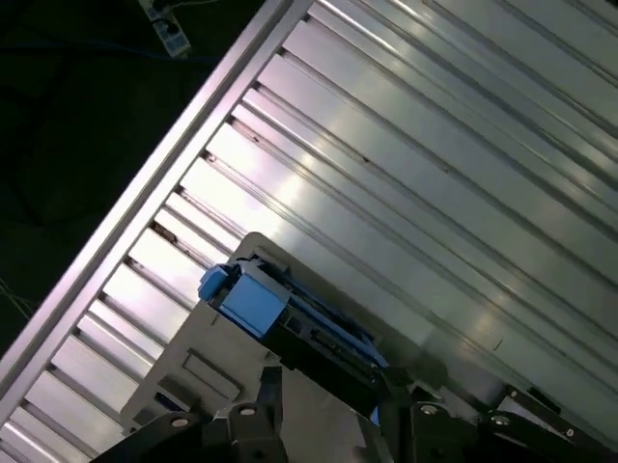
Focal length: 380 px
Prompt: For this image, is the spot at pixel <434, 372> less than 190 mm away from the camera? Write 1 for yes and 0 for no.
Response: 0

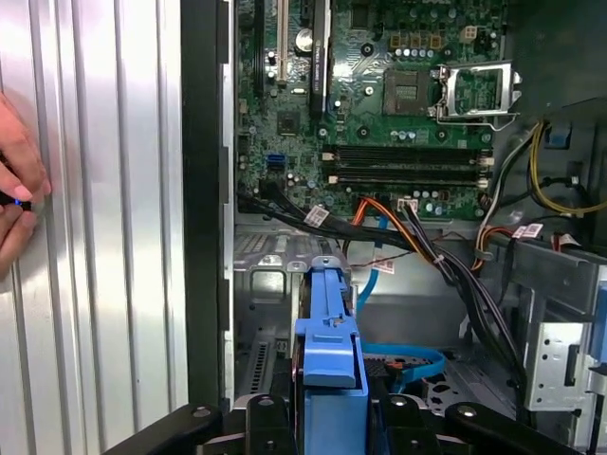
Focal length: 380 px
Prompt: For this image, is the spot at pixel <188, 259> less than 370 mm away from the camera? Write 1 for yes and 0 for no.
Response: 1

